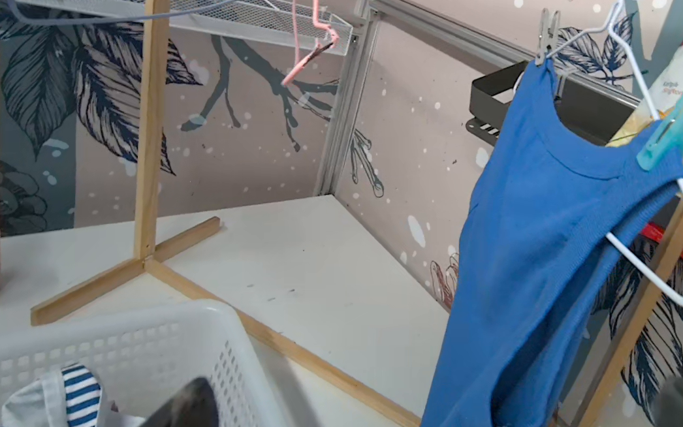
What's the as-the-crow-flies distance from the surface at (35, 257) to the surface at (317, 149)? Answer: ~50.3 cm
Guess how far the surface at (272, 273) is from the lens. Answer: ~75.7 cm
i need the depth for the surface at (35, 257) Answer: ~69.3 cm
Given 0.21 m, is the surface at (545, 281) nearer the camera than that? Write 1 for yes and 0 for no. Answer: 0
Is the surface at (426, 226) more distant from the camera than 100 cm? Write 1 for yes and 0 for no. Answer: 0
